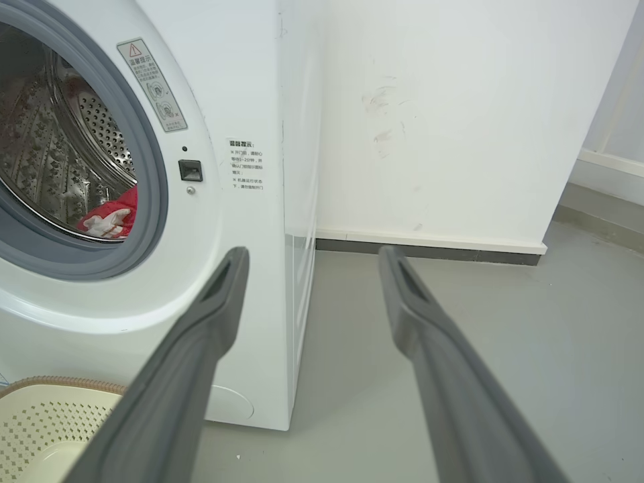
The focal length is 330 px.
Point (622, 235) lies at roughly 1144 mm from the camera.
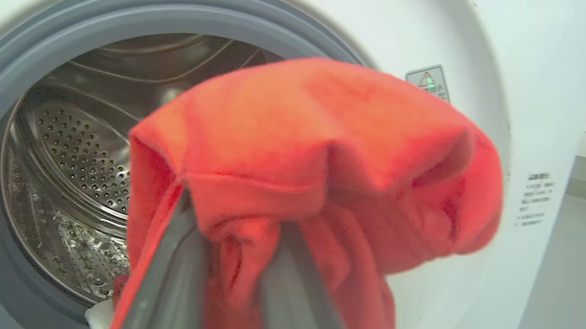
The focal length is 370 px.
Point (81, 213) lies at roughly 619 mm from the camera.
